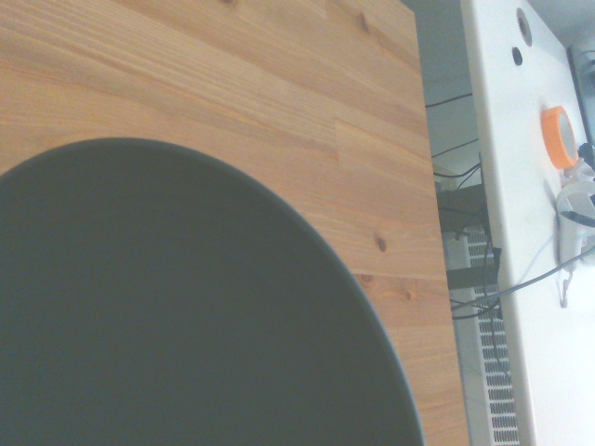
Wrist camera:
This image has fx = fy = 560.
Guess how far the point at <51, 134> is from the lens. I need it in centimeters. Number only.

29.0

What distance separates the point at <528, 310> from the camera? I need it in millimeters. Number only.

726

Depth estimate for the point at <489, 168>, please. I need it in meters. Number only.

0.741

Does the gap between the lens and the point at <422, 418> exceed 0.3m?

Yes

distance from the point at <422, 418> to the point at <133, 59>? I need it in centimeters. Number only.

38.6

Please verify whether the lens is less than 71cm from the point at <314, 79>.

Yes

